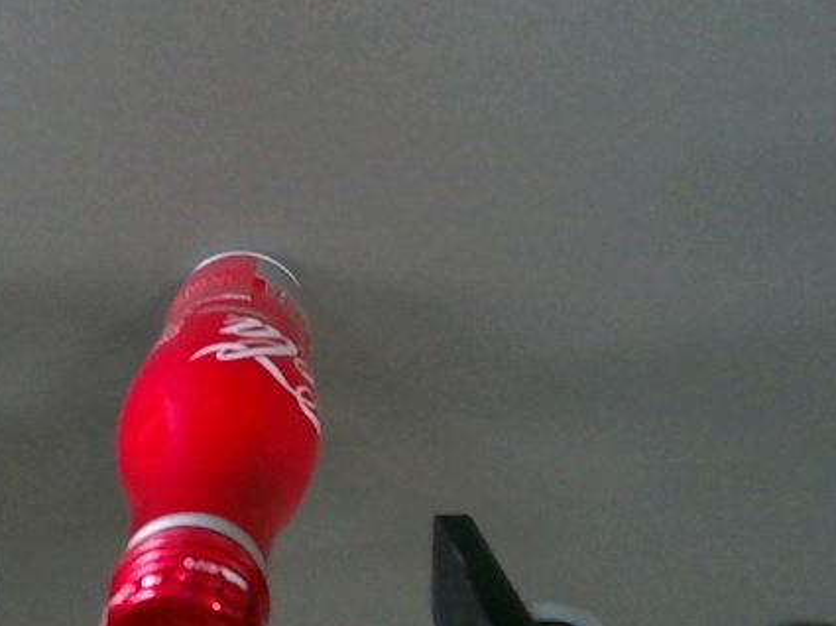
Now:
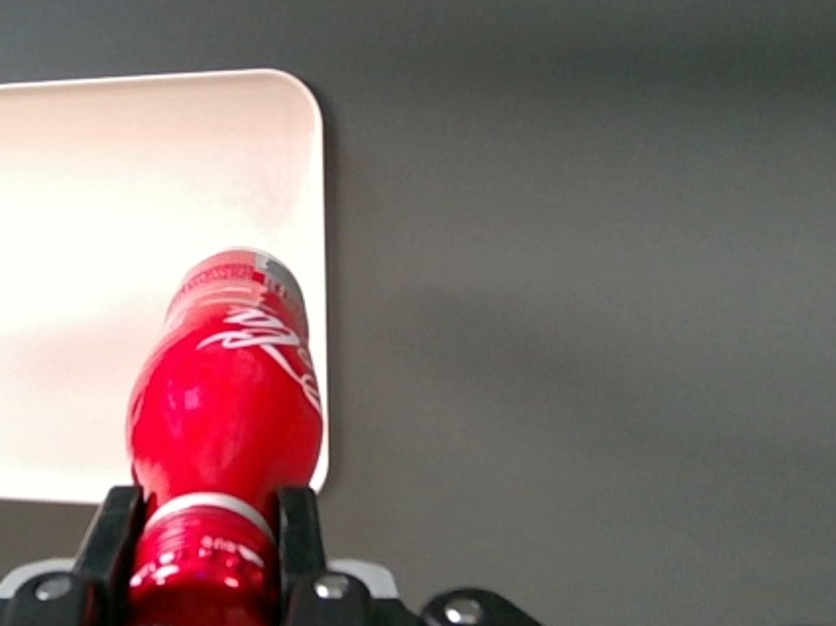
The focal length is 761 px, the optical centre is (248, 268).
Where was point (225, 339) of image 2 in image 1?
moved
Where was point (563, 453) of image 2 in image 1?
[75, 217]
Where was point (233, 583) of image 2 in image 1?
moved
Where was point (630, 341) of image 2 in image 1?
[130, 22]
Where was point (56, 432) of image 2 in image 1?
out of view
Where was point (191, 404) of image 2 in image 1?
moved
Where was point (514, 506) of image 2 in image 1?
[27, 310]
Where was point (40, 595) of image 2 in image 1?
on the gripper
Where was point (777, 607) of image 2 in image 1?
[409, 376]
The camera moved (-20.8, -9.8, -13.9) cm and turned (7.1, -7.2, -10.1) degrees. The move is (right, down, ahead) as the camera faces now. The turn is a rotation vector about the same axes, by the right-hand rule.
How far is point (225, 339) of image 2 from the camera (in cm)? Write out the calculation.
Match in image 1: it moved, so can't triangulate
Estimated depth: about 17.4 cm
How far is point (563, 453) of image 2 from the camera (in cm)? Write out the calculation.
Match in image 1: (75, 217)
Lens distortion: small
Corrected for the turn = (75, 217) rotated by (-7.1, 7.2, 10.1) degrees = (176, 291)
Disparity in x = 176 - 563 = -387 px
Pixels from centre = 176 - 248 = -72 px
Depth = (focal length * move right - pixels from centre * move ahead) / disparity = (761 * (-20.8) - (-72) * (-13.9)) / (-387) = (-15828.8 - 1000.8) / (-387) = -16829.6 / (-387) = 43.5 cm
